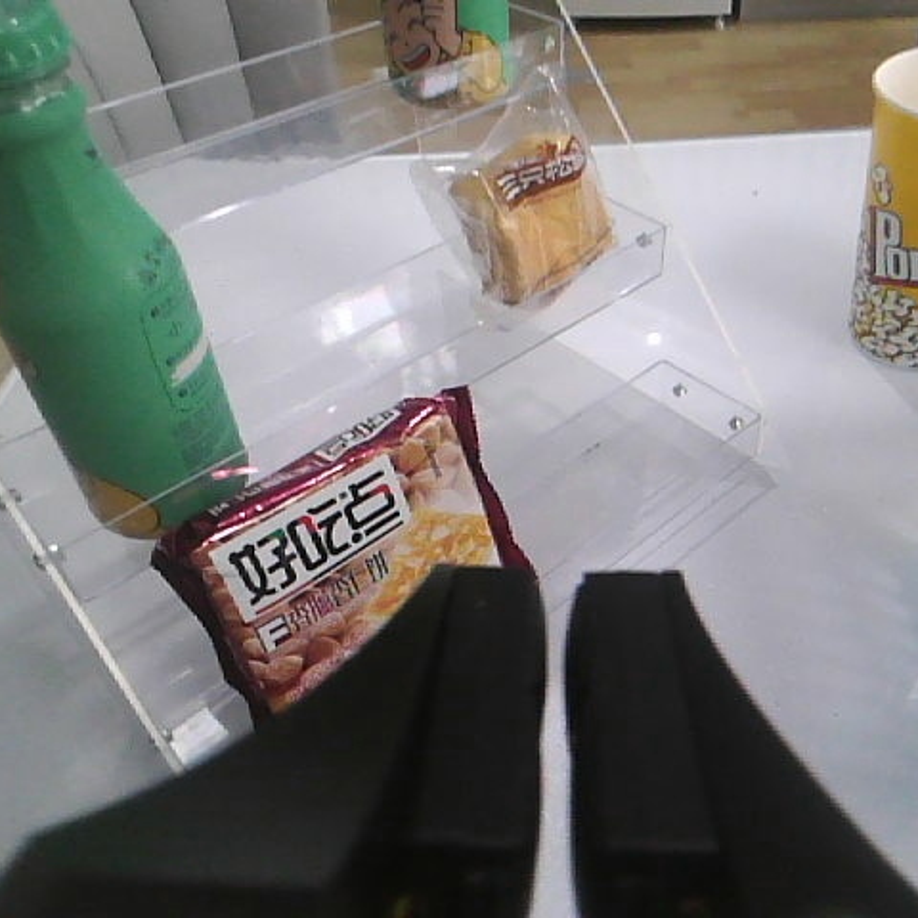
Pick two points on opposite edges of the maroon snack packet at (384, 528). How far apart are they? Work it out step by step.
True span ~ 13.2 cm
Opposite edges: (209, 630), (482, 472)
Span in the image = sqrt((482 - 209)**2 + (630 - 472)**2) = 315 px
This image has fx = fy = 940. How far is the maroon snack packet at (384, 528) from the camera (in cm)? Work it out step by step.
Distance from the camera = focal length * true span / span in the image = 940 * 13.2 / 315 = 39.4 cm
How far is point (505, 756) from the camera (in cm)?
7.8
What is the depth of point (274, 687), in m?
0.378
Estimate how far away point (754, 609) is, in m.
0.479
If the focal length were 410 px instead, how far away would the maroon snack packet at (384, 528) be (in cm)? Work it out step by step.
Distance from the camera = focal length * true span / span in the image = 410 * 13.2 / 315 = 17.2 cm
